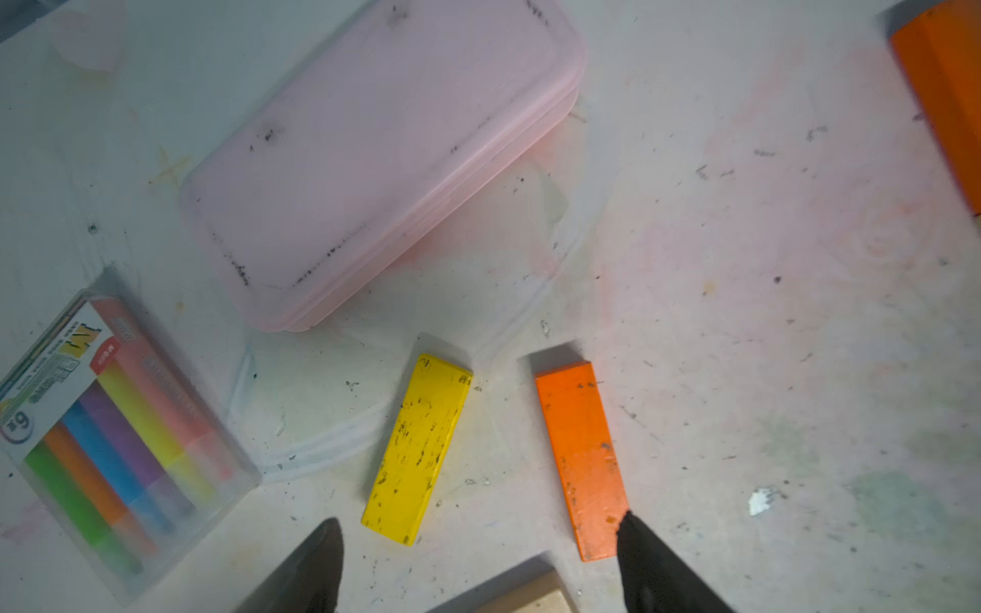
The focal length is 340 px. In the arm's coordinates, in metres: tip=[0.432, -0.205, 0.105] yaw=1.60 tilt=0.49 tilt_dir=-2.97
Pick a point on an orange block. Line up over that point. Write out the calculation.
Orange block: at (574, 414)
Going straight down, the gripper lands at: (493, 430)
Gap right in the picture ≈ 0.039 m
Gap up in the picture ≈ 0.012 m
Picture right, in the arm's axes = (cos(yaw), sin(yaw)) = (cos(1.60), sin(1.60)) = (-0.029, 1.000)
Picture up, in the arm's axes = (-sin(yaw), cos(yaw)) = (-1.000, -0.029)
Move = gap right × picture right + gap up × picture up = 0.039 × (-0.029, 1.000) + 0.012 × (-1.000, -0.029) = (-0.013, 0.039) m
Target = tip + move = (0.432, -0.205) + (-0.013, 0.039) = (0.419, -0.166) m
Distance to move = √((-0.013)² + 0.039²) = 0.041 m
Lined up already (within 0.02 m)? 0.041 ≥ 0.02, so no
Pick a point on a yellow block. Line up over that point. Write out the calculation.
Yellow block: at (437, 390)
Going straight down, the gripper lands at: (493, 430)
Gap right in the picture ≈ -0.028 m
Gap up in the picture ≈ 0.022 m
Picture right, in the arm's axes = (cos(yaw), sin(yaw)) = (cos(1.60), sin(1.60)) = (-0.029, 1.000)
Picture up, in the arm's axes = (-sin(yaw), cos(yaw)) = (-1.000, -0.029)
Move = gap right × picture right + gap up × picture up = -0.028 × (-0.029, 1.000) + 0.022 × (-1.000, -0.029) = (-0.021, -0.029) m
Target = tip + move = (0.432, -0.205) + (-0.021, -0.029) = (0.411, -0.234) m
Distance to move = √((-0.021)² + (-0.029)²) = 0.036 m
Lined up already (within 0.02 m)? 0.036 ≥ 0.02, so no
